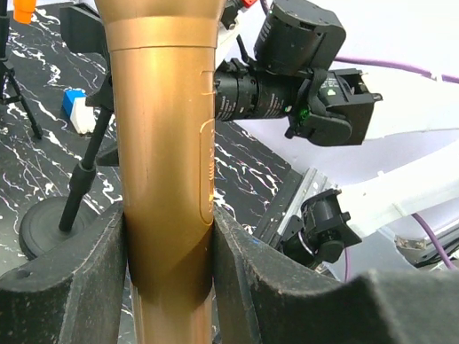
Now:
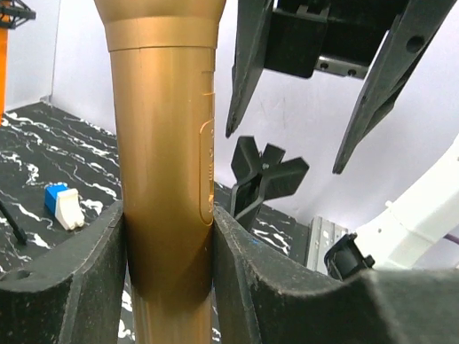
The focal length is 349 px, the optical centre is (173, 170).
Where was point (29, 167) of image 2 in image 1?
[52, 68]
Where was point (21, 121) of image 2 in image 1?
[49, 19]
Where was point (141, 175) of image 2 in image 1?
moved
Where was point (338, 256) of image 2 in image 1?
[317, 205]
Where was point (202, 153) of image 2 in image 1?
moved
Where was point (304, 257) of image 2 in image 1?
[288, 201]
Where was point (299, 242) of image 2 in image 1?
[289, 187]
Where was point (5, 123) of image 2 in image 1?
[34, 19]
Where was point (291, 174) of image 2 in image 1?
moved
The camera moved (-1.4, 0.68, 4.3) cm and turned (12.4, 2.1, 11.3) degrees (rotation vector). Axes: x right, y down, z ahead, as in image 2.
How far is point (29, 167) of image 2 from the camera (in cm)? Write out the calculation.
Same point in image 1: (52, 68)
Lens distortion: small
With the camera's turn undone = (52, 68) rotated by (-12.4, -2.1, -11.3) degrees = (31, 171)
Shift in y = 171 - 167 = 4 px, too small to triangulate
Estimated depth ~ 66.5 cm
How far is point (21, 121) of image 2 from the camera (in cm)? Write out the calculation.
Same point in image 1: (49, 19)
Lens distortion: small
With the camera's turn undone = (49, 19) rotated by (-12.4, -2.1, -11.3) degrees = (23, 127)
Shift in y = 127 - 121 = 6 px, too small to triangulate
Estimated depth ~ 80.2 cm
